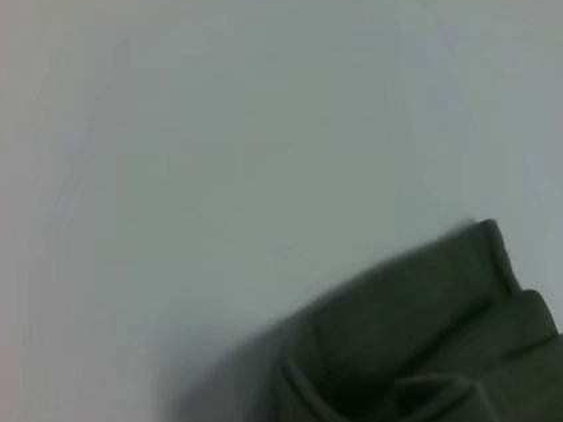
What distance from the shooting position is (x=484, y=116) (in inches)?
16.46

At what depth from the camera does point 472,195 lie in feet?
1.200

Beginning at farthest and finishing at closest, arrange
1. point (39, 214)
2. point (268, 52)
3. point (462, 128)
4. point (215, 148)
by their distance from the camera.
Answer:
point (462, 128), point (268, 52), point (215, 148), point (39, 214)

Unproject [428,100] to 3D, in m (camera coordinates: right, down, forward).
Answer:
(0.065, -0.049, 0.366)

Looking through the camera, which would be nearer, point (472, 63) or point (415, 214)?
point (415, 214)

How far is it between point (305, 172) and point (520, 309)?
115 millimetres

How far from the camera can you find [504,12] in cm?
51.8

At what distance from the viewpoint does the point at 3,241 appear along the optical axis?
0.520 ft

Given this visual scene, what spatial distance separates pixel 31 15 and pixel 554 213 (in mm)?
336

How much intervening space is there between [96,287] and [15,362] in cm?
2.7

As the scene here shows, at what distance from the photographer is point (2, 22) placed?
7.12 inches

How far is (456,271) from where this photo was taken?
1.016 feet

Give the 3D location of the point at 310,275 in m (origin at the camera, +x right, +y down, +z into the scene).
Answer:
(0.009, 0.019, 0.242)

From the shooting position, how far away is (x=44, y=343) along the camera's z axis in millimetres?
157

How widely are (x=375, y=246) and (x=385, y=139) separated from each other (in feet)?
0.182

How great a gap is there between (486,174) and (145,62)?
22.0cm

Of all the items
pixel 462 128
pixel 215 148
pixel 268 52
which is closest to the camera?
pixel 215 148

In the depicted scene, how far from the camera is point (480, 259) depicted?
32.9cm

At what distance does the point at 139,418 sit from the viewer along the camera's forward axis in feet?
0.557

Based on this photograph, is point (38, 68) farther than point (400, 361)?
No

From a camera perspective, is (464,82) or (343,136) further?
(464,82)

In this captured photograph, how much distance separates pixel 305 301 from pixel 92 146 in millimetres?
80

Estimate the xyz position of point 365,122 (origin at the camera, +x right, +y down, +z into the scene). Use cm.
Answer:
(3.2, -3.3, 30.8)
